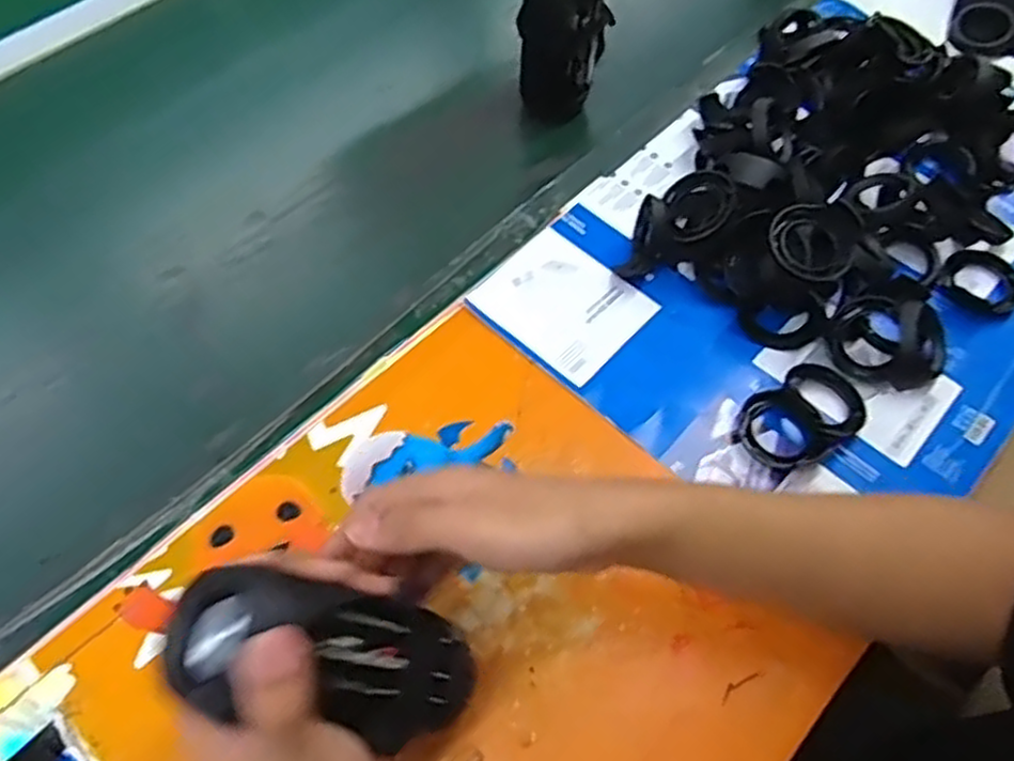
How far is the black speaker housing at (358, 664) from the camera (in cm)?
36.3
